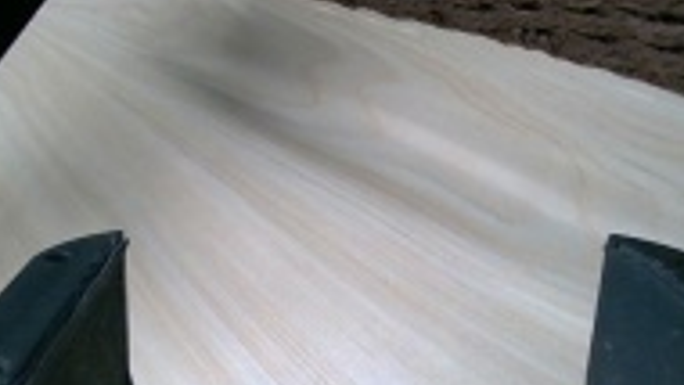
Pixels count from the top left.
(1) Need depth of the point at (70, 383) from the camera. Report lengths in millimeters.
Solution: 76
(2) Give me the depth of the point at (232, 329). Report lengths in millimeters.
Solution: 279
(3) Which sits closer to the camera, the point at (502, 77) or the point at (12, 268), in this frame?
Solution: point at (502, 77)
(4) Between the point at (491, 70) and the point at (1, 167), which is nearer the lens?
Solution: point at (491, 70)
(5) What distance separates the point at (552, 23) from the camera, in millimeters?
Solution: 236
(6) If you stretched a string from the point at (552, 23) straight to the point at (70, 383), how long would it be, in millimeters?
Solution: 195
